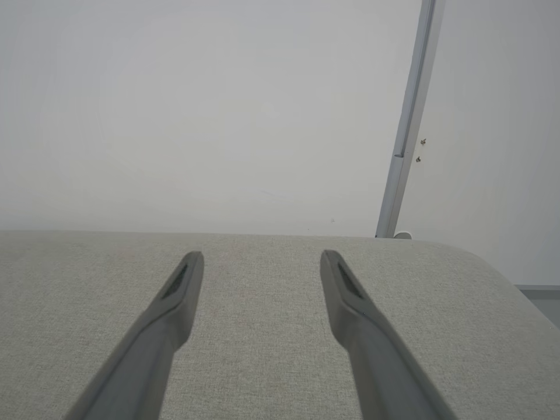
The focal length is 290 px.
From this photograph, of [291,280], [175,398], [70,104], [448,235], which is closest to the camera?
[175,398]

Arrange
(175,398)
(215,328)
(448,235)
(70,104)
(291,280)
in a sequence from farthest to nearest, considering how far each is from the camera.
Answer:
1. (448,235)
2. (70,104)
3. (291,280)
4. (215,328)
5. (175,398)

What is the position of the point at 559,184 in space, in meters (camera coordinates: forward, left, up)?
(0.710, -0.656, 0.060)

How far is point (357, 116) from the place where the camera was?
1.888ft

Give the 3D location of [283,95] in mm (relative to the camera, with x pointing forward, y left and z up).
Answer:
(549, -6, 217)

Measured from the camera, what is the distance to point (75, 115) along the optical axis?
53.3cm

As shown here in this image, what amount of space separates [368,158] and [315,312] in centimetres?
38.7

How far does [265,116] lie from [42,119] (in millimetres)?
446

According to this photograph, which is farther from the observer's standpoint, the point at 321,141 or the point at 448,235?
the point at 448,235

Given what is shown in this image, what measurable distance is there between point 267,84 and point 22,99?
48.0cm

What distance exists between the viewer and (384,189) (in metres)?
0.647

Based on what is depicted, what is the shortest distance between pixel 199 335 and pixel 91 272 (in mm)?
195

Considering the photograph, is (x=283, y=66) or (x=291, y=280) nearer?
(x=291, y=280)

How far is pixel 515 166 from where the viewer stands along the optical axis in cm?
68.8

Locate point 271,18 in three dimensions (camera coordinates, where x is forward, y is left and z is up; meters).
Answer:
(0.493, 0.014, 0.330)

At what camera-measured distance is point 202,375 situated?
25.4cm

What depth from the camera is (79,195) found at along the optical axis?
23.87 inches

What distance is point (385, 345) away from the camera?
0.069 m

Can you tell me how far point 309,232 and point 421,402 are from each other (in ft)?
2.047

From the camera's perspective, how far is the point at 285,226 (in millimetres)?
669

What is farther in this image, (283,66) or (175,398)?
(283,66)

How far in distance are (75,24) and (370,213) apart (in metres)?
0.684

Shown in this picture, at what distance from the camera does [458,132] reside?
64.8 cm
